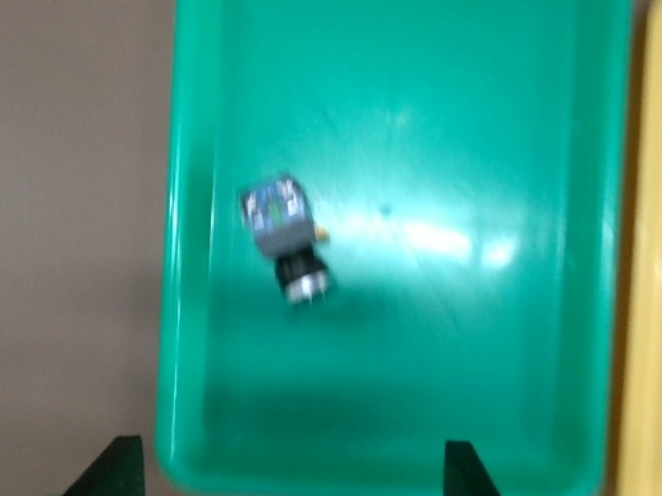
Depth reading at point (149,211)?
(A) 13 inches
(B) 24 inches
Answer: (A)
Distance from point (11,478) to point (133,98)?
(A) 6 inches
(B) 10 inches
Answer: (B)
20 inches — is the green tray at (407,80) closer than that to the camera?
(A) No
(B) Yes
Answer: (B)
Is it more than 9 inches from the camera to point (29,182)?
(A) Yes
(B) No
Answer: (A)
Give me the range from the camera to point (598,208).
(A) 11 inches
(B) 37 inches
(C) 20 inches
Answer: (A)
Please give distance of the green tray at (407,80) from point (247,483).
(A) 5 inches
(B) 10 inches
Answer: (B)
